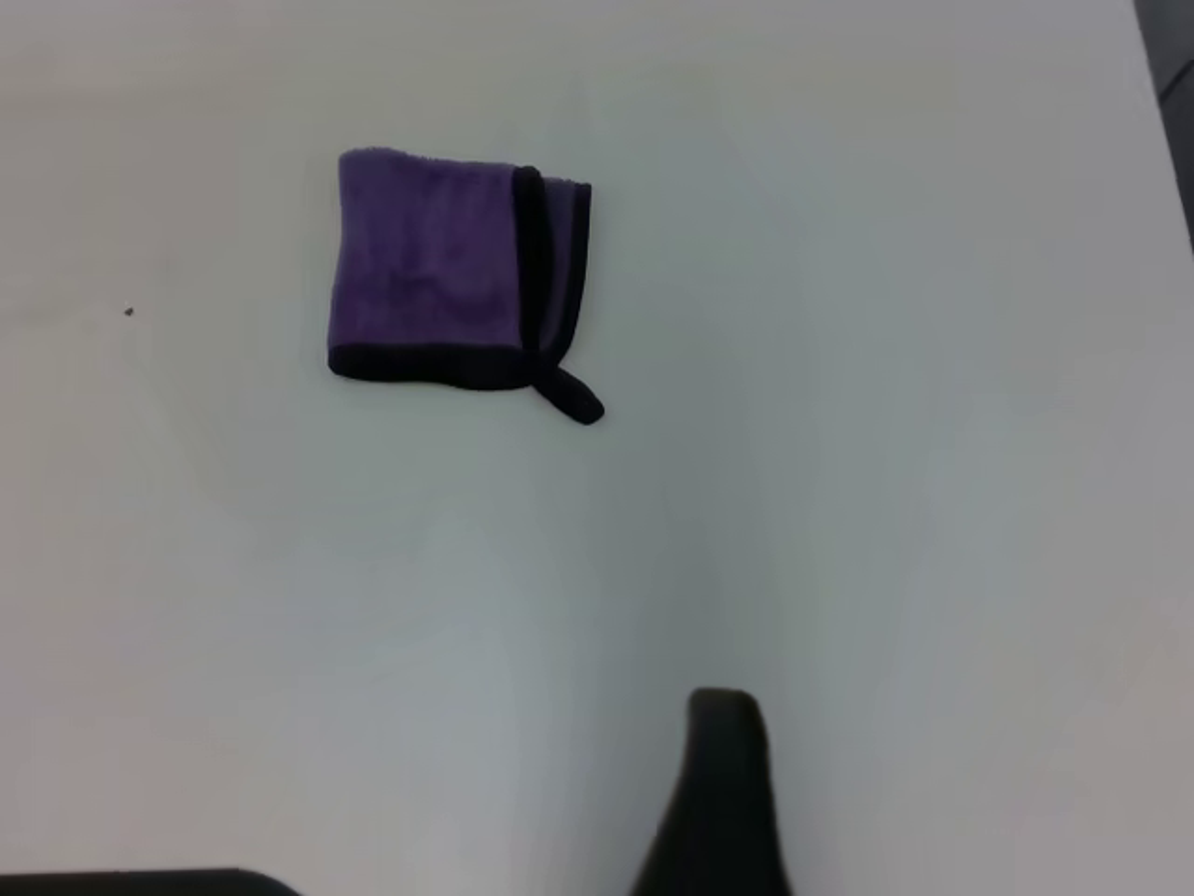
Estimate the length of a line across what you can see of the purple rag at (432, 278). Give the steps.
True size ≈ 11.3 cm
Endpoints: (337, 266), (580, 298)
Size in the image = √((580 − 337)² + (298 − 266)²) = 245 px
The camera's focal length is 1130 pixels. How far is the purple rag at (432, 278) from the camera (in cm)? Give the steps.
Depth = focal length × true size / size in the image = 1130 × 11.3 / 245 = 52.1 cm
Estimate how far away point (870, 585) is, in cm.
50.4
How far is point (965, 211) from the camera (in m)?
0.564
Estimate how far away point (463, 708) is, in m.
0.480
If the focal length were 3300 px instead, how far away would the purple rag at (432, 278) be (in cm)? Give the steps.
Depth = focal length × true size / size in the image = 3300 × 11.3 / 245 = 152.2 cm
